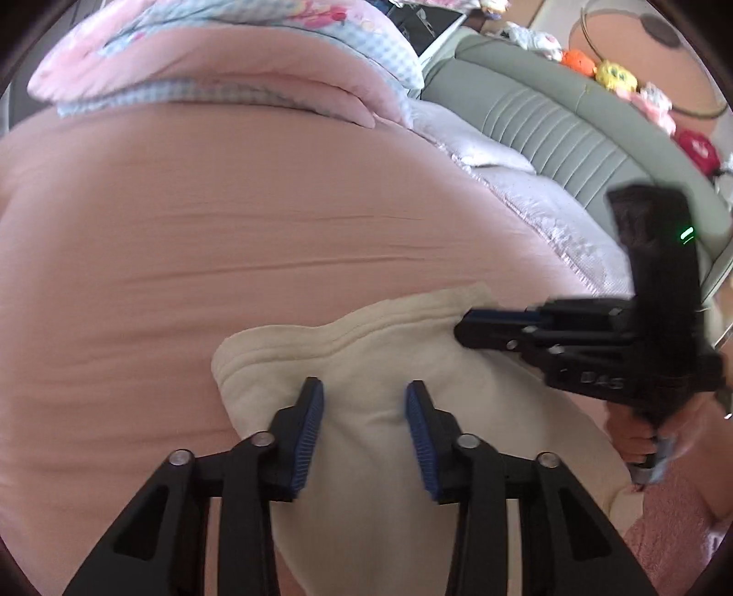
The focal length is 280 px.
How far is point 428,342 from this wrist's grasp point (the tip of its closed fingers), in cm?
3.9

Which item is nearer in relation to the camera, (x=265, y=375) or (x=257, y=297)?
(x=265, y=375)

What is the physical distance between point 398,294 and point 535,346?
0.114 metres

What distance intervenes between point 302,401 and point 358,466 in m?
0.037

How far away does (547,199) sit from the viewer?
1.885 ft

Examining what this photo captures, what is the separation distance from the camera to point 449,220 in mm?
333

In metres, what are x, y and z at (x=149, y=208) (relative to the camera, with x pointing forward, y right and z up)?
(0.173, -0.176, 0.086)

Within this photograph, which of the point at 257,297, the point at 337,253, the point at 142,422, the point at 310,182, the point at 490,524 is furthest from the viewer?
the point at 310,182

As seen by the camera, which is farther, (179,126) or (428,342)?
(179,126)

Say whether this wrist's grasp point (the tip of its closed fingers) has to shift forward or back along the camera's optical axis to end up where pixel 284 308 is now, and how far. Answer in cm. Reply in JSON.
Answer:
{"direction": "forward", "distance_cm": 3.3}

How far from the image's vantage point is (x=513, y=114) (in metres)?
0.764

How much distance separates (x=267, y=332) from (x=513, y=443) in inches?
5.38

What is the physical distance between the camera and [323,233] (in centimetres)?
22.3

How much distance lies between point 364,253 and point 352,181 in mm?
137

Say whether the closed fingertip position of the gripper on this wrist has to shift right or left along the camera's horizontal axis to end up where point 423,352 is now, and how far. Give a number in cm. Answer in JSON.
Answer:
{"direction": "right", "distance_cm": 2.9}

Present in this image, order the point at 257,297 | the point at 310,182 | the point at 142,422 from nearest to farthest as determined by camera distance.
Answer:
the point at 142,422, the point at 257,297, the point at 310,182

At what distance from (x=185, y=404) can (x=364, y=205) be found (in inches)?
9.55

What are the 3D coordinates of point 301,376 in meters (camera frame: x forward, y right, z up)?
(0.109, -0.024, -0.025)

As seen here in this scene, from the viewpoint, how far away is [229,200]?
0.692ft

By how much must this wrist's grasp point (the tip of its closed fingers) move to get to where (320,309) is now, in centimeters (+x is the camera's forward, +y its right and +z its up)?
(4.2, -2.6, 3.7)

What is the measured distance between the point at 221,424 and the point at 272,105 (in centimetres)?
60.6

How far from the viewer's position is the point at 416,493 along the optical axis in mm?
97

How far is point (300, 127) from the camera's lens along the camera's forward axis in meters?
0.394

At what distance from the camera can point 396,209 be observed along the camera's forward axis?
297 mm

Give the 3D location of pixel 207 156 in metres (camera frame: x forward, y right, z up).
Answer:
(0.249, -0.176, 0.178)

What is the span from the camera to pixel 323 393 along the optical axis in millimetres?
105

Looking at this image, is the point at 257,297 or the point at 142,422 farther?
the point at 257,297
